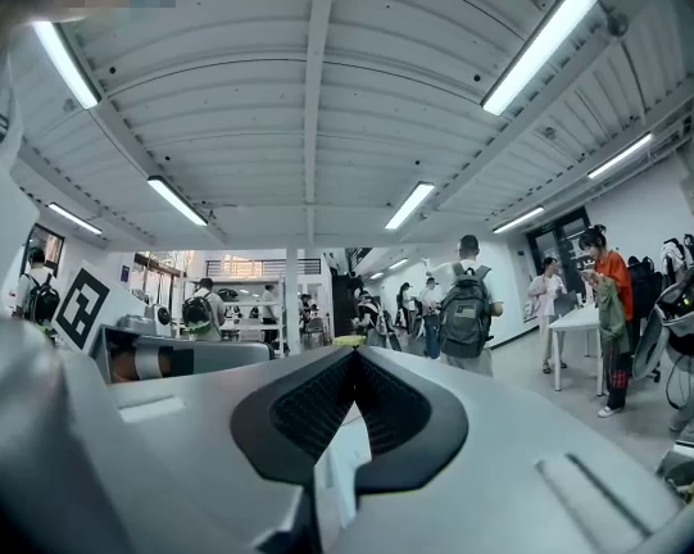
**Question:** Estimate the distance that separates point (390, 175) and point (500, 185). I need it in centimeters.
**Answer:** 201 cm

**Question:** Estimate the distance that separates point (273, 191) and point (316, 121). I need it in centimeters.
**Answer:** 148 cm

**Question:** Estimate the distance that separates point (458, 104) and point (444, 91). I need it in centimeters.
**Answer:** 22 cm

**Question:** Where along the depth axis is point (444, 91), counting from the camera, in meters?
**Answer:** 1.09 m

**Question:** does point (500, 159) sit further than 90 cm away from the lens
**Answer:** yes

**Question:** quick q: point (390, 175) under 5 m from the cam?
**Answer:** yes

